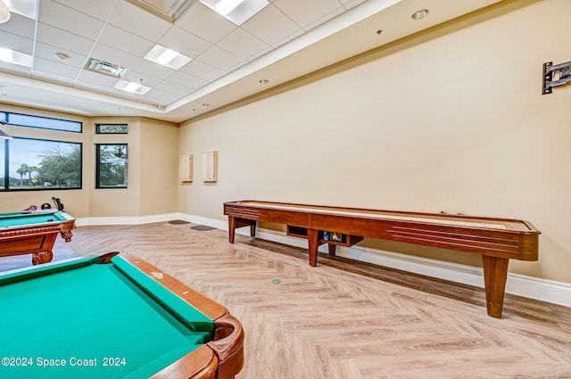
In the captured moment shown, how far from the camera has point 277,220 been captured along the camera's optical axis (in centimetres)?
386

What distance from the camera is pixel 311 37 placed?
3.36 meters

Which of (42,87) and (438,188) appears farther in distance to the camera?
(42,87)

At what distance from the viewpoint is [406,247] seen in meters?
3.27

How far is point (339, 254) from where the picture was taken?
3910mm

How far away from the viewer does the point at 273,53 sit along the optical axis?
386 centimetres

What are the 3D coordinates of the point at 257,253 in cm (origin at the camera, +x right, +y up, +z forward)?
(-47, -108, 408)

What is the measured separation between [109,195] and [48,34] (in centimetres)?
457

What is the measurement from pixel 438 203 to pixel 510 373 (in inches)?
73.6

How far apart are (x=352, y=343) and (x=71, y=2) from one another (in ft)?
14.9

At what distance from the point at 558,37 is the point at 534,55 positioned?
0.70 ft

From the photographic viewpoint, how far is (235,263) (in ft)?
11.8

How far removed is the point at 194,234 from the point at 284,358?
169 inches

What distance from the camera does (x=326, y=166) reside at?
13.4 feet

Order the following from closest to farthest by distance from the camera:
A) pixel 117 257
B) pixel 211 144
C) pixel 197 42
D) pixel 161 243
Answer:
pixel 117 257, pixel 197 42, pixel 161 243, pixel 211 144

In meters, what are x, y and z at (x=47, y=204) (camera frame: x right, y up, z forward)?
(-5.76, -0.37, 5.86)

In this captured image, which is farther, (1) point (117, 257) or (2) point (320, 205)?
(2) point (320, 205)

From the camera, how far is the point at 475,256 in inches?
111

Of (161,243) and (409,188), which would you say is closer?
(409,188)

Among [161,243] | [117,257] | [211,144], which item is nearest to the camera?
[117,257]

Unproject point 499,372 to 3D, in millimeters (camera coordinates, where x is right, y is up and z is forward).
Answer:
(1375, -1177, 1557)

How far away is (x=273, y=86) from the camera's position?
482cm

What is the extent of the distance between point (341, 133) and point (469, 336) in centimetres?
294
